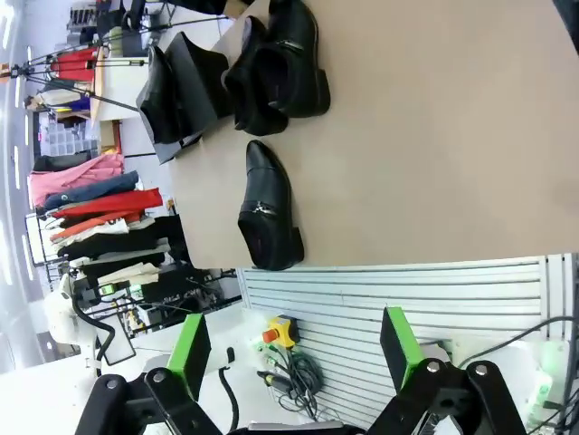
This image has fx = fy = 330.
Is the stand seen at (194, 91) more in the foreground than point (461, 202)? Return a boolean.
False

